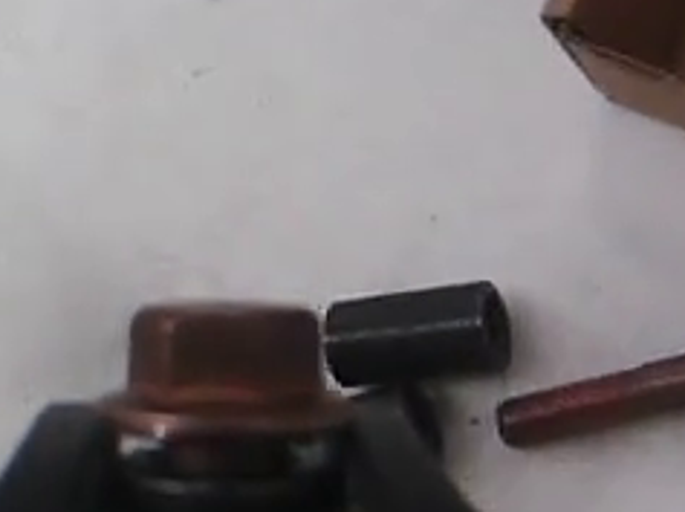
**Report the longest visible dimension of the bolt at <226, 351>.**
0.015 meters.

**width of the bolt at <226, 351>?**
0.010 meters.

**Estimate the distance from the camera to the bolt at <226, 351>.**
0.106 meters.

